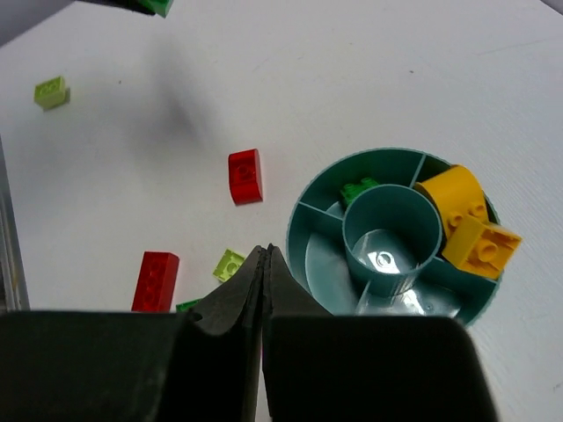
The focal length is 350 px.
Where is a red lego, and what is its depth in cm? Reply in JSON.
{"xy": [159, 267], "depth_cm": 36.1}
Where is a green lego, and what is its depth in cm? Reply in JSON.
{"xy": [230, 263], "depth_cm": 34.7}
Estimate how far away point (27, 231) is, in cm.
45.0
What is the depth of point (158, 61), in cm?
50.7
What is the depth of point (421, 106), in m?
0.380
